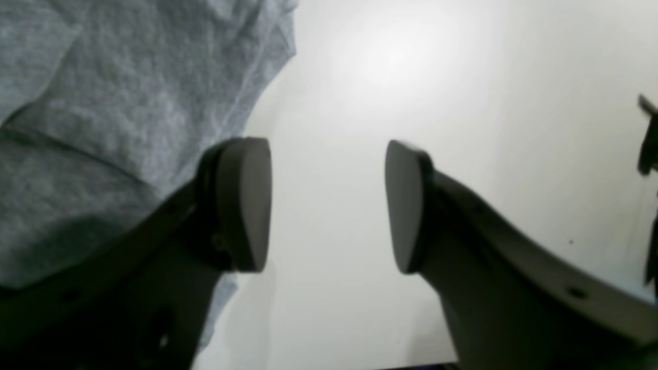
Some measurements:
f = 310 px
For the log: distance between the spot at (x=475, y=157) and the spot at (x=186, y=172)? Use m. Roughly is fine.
0.21 m
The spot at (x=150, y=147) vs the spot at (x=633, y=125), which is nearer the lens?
the spot at (x=150, y=147)
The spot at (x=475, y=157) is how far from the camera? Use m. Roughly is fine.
0.25 m
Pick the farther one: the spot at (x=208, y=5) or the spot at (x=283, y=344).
the spot at (x=283, y=344)
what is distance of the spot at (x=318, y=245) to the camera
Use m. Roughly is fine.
0.19 m
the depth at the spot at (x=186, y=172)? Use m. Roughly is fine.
0.16 m
